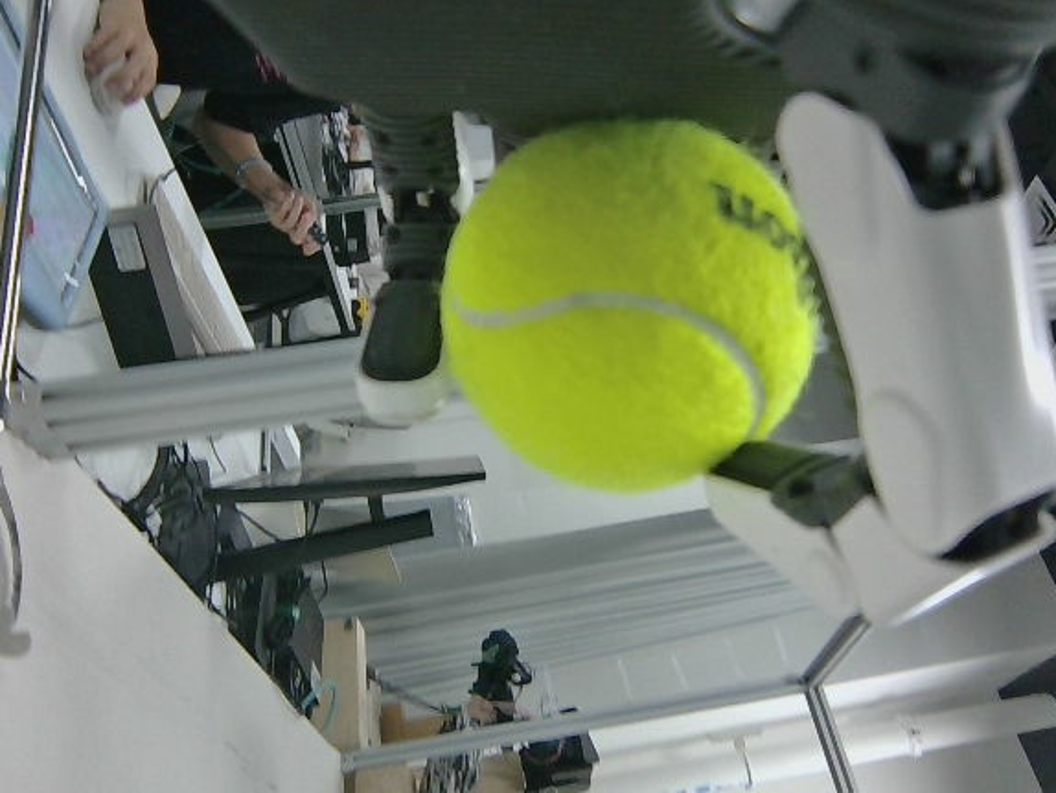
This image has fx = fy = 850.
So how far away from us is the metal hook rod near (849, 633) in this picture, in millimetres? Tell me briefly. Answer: About 1412 mm.
